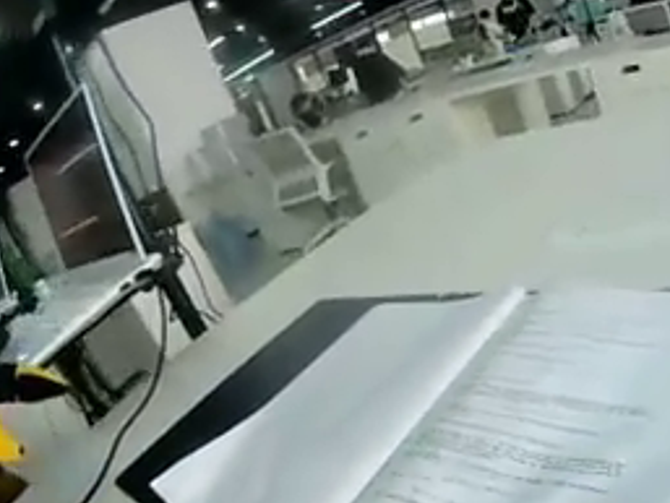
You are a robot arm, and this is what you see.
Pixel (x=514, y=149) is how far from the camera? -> 1006 millimetres
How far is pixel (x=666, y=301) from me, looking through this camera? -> 340 millimetres
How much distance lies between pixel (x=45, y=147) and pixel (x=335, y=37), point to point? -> 4804 millimetres
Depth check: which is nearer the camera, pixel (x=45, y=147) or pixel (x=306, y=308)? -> Pixel (x=306, y=308)
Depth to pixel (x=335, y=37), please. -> 5153 millimetres
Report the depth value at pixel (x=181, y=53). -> 4646 millimetres
